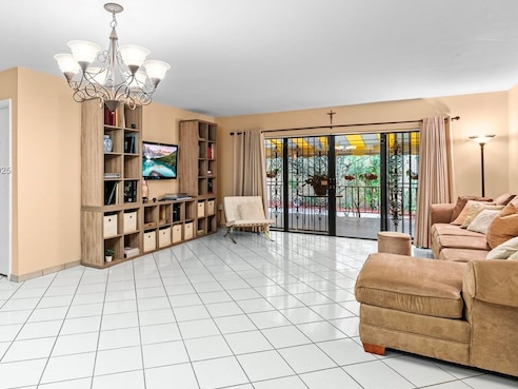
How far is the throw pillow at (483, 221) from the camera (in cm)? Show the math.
Edge pixels: (466, 229), (500, 210)
Physical size: about 46.5 cm
Apparent size = sqrt((500 - 466)^2 + (229 - 210)^2) = 39 px
Focal length: about 340 px
Distance from the camera = focal length * physical size / apparent size = 340 * 46.5 / 39 = 405.4 cm
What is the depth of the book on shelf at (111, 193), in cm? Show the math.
Edge pixels: (113, 183), (110, 204)
Physical size: about 30.5 cm
Apparent size = sqrt((113 - 110)^2 + (204 - 183)^2) = 21 px
Distance from the camera = focal length * physical size / apparent size = 340 * 30.5 / 21 = 493.8 cm
